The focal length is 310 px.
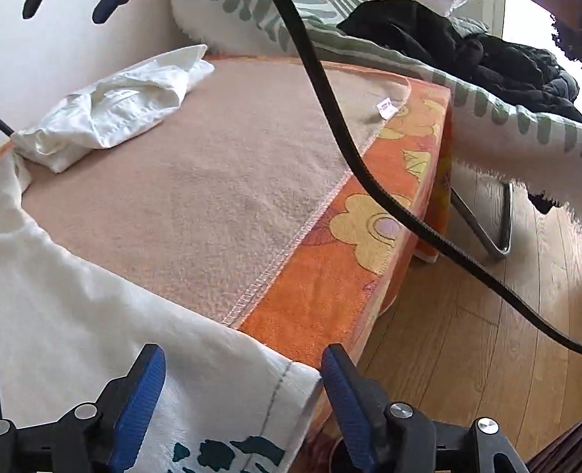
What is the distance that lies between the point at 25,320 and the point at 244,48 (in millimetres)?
659

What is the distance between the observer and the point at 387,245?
172 millimetres

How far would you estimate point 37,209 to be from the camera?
0.679ft

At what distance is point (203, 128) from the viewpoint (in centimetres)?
27.8

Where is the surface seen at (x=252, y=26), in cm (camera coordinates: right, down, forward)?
(-6.4, -45.7, 56.8)

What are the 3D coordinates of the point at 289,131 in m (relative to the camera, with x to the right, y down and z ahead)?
(0.000, -0.093, 0.266)

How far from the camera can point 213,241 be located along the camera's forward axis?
0.562 feet

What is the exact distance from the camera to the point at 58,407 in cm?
9.5

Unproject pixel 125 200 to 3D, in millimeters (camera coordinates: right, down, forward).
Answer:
(-118, -29, 204)

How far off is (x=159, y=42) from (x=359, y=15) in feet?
1.542

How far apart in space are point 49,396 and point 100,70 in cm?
68.1

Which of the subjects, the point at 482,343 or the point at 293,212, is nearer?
the point at 293,212

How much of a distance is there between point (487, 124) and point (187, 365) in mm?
546

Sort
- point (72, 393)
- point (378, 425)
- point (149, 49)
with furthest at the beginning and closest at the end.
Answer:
point (149, 49)
point (72, 393)
point (378, 425)

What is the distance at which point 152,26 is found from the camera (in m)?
0.582

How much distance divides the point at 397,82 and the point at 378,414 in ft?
1.340

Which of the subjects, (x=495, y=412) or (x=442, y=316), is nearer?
(x=495, y=412)

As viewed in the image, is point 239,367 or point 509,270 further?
point 509,270

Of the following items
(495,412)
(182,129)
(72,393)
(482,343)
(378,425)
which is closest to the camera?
(378,425)

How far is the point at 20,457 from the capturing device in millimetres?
40

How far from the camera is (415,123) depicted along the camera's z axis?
292mm

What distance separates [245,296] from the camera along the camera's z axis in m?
0.146

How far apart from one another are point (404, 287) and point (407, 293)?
0.014 meters
